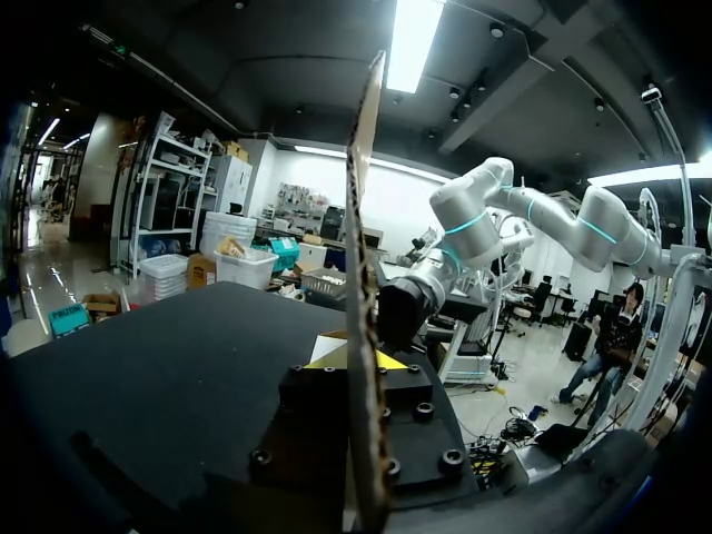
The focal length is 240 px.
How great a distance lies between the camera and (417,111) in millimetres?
3415

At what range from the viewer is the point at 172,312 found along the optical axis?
40.6 cm

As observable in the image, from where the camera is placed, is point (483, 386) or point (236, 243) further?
point (483, 386)

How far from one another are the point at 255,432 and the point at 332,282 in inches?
41.78

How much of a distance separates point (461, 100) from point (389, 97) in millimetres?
1164

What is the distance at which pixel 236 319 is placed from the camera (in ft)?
1.590

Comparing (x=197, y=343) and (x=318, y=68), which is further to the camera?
(x=318, y=68)

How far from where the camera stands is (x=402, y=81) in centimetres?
167.5

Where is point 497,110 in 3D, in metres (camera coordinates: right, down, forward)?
(1.781, -1.920, 2.138)

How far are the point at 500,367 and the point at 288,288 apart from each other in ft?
6.571

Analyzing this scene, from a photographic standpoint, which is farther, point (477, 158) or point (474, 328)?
point (477, 158)

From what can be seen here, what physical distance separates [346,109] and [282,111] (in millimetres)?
1518

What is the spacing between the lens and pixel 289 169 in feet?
16.231

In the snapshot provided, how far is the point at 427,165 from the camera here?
14.298 ft

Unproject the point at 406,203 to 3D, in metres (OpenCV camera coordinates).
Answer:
(1.061, -1.274, 4.950)

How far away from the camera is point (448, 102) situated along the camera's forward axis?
2.841 m

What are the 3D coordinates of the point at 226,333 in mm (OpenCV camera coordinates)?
(-271, 148, 413)

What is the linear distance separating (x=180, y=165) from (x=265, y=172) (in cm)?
242.6

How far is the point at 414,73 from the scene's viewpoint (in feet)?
4.950

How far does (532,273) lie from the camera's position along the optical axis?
17.097 feet

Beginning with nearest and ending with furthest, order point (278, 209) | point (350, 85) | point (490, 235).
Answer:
1. point (490, 235)
2. point (350, 85)
3. point (278, 209)

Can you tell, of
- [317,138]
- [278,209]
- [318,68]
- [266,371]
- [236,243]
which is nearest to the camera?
[266,371]

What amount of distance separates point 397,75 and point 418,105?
1.948 metres
